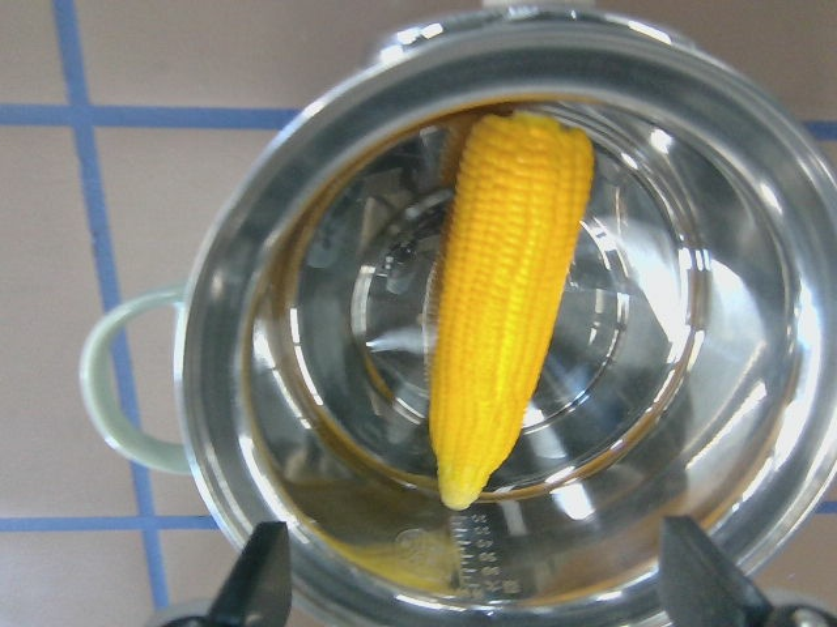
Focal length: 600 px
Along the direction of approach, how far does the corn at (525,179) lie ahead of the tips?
About 7.0 centimetres.

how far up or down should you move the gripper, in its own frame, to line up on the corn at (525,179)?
10.0 centimetres up.

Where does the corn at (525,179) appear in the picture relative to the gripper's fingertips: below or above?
Above.

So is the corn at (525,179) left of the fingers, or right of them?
Right.

